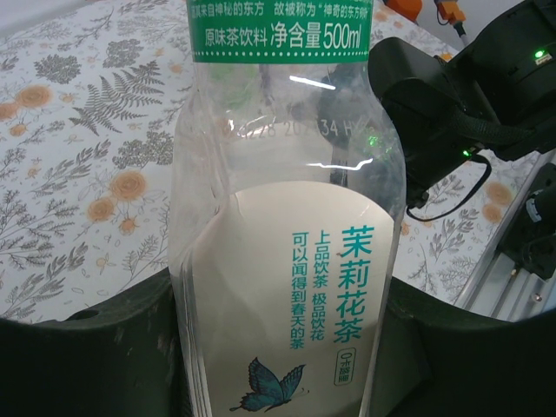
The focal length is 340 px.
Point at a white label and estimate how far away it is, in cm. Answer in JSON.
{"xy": [290, 261], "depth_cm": 6.8}
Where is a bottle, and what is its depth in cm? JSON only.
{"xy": [288, 175], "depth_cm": 6.5}
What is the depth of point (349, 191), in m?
0.063
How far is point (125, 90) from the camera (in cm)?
48.0
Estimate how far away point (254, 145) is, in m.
0.067
